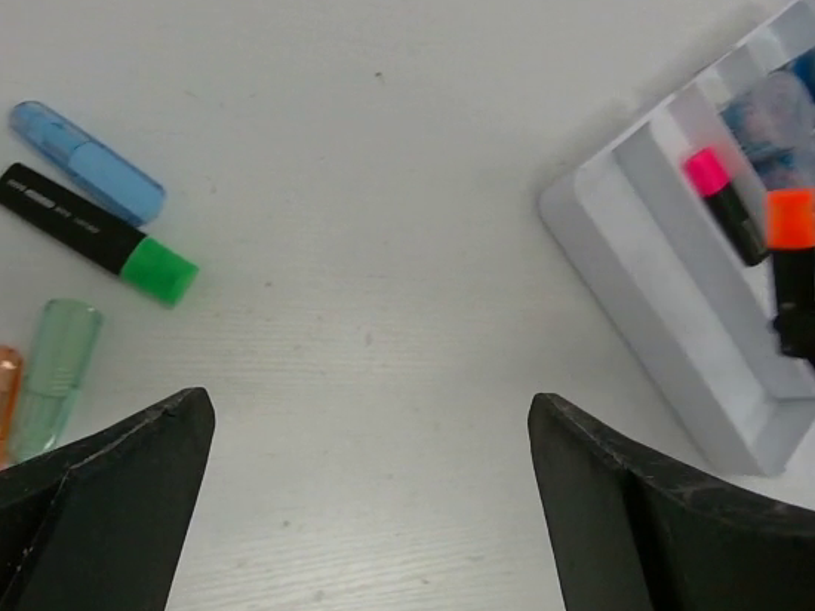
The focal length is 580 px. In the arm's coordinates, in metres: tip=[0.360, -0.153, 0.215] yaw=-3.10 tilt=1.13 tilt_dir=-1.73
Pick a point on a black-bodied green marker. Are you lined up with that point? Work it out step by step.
Black-bodied green marker: pixel (95, 233)
Going straight down, the gripper lands at: (244, 434)
Gap right in the picture ≈ -0.085 m
Gap up in the picture ≈ 0.100 m
Picture right, in the arm's axes = (cos(yaw), sin(yaw)) = (cos(-3.10), sin(-3.10)) = (-0.999, -0.042)
Picture up, in the arm's axes = (-sin(yaw), cos(yaw)) = (0.042, -0.999)
Move = gap right · picture right + gap up · picture up = -0.085 · (-0.999, -0.042) + 0.100 · (0.042, -0.999) = (0.089, -0.096) m
Goal = tip + move = (0.360, -0.153) + (0.089, -0.096) = (0.449, -0.249) m
Distance to move = √(0.089² + (-0.096)²) = 0.131 m
Lined up (within 0.02 m)? 0.131 ≥ 0.02, so no
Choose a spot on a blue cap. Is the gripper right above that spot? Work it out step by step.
Blue cap: pixel (101, 174)
Going straight down, the gripper lands at: (244, 434)
Gap right in the picture ≈ -0.086 m
Gap up in the picture ≈ 0.134 m
Picture right, in the arm's axes = (cos(yaw), sin(yaw)) = (cos(-3.10), sin(-3.10)) = (-0.999, -0.042)
Picture up, in the arm's axes = (-sin(yaw), cos(yaw)) = (0.042, -0.999)
Move = gap right · picture right + gap up · picture up = -0.086 · (-0.999, -0.042) + 0.134 · (0.042, -0.999) = (0.092, -0.130) m
Goal = tip + move = (0.360, -0.153) + (0.092, -0.130) = (0.452, -0.283) m
Distance to move = √(0.092² + (-0.130)²) = 0.159 m
Lined up (within 0.02 m)? 0.159 ≥ 0.02, so no
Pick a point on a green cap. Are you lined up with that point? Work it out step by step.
Green cap: pixel (154, 267)
Going straight down, the gripper lands at: (244, 434)
Gap right in the picture ≈ -0.054 m
Gap up in the picture ≈ 0.085 m
Picture right, in the arm's axes = (cos(yaw), sin(yaw)) = (cos(-3.10), sin(-3.10)) = (-0.999, -0.042)
Picture up, in the arm's axes = (-sin(yaw), cos(yaw)) = (0.042, -0.999)
Move = gap right · picture right + gap up · picture up = -0.054 · (-0.999, -0.042) + 0.085 · (0.042, -0.999) = (0.058, -0.083) m
Goal = tip + move = (0.360, -0.153) + (0.058, -0.083) = (0.418, -0.236) m
Distance to move = √(0.058² + (-0.083)²) = 0.101 m
Lined up (within 0.02 m)? 0.101 ≥ 0.02, so no
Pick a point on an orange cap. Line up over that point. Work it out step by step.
Orange cap: pixel (793, 208)
Going straight down, the gripper lands at: (244, 434)
Gap right in the picture ≈ 0.286 m
Gap up in the picture ≈ 0.130 m
Picture right, in the arm's axes = (cos(yaw), sin(yaw)) = (cos(-3.10), sin(-3.10)) = (-0.999, -0.042)
Picture up, in the arm's axes = (-sin(yaw), cos(yaw)) = (0.042, -0.999)
Move = gap right · picture right + gap up · picture up = 0.286 · (-0.999, -0.042) + 0.130 · (0.042, -0.999) = (-0.280, -0.142) m
Goal = tip + move = (0.360, -0.153) + (-0.280, -0.142) = (0.080, -0.295) m
Distance to move = √((-0.280)² + (-0.142)²) = 0.314 m
Already lined up (within 0.02 m)? 0.314 ≥ 0.02, so no
